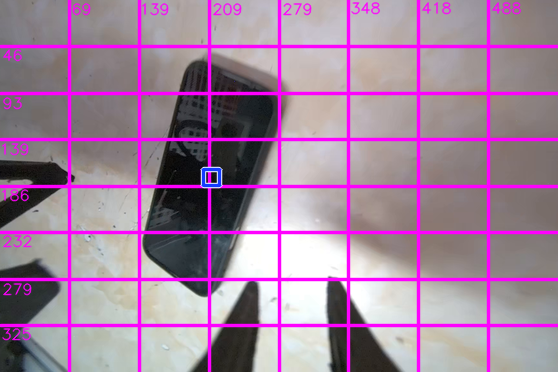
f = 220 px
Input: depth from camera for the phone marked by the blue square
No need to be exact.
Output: Roughly 15 centimeters.
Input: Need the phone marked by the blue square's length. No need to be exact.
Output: Around 16 centimeters, longest side.
